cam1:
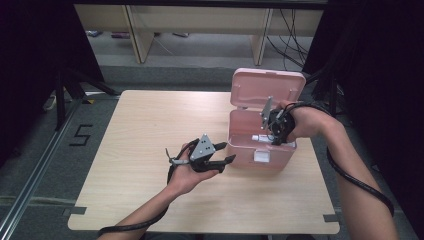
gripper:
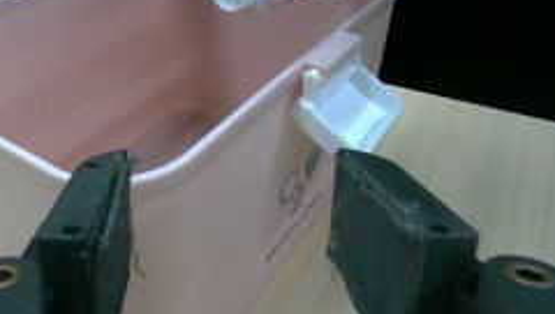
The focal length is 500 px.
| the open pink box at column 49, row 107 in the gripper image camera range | 27.1 cm |
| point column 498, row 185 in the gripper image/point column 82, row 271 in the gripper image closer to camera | point column 82, row 271 in the gripper image |
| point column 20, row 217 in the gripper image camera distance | 15.3 cm |
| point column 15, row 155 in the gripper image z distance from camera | 11.7 cm |
